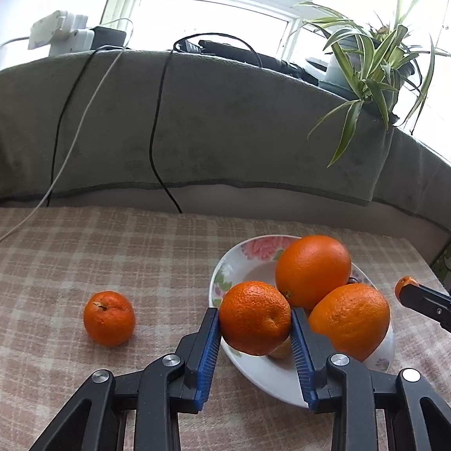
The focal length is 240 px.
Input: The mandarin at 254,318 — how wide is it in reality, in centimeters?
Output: About 3.3 centimeters.
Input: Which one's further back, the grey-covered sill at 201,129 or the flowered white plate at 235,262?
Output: The grey-covered sill.
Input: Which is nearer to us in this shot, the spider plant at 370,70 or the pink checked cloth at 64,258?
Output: The spider plant.
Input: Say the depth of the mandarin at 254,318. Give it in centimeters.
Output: About 10.2 centimeters.
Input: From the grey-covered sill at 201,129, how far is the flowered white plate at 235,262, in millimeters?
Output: About 172 millimeters.
